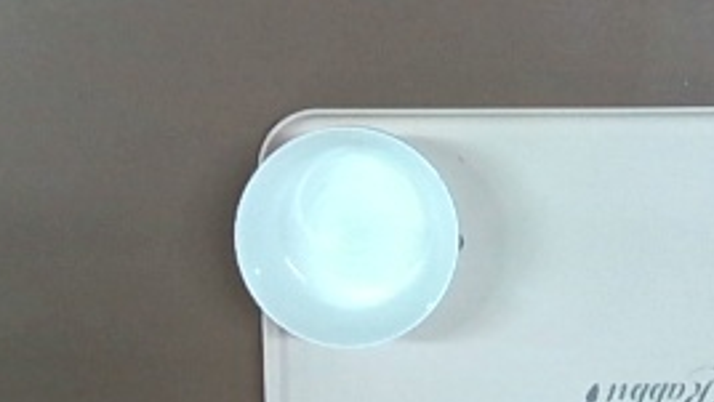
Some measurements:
Question: Would you mind estimating how wide the white bowl near <347, 235> is?
Answer: 12.0 centimeters

Question: How far into the scene is the cream tray near <648, 304>, counting from the camera?
Answer: 61.2 centimeters

Question: Tell me the distance between the cream tray near <648, 304> and the white bowl near <347, 235>.
Answer: 18.2 centimeters

Question: What's the distance from my viewpoint to the white bowl near <347, 235>?
Answer: 58.7 centimeters

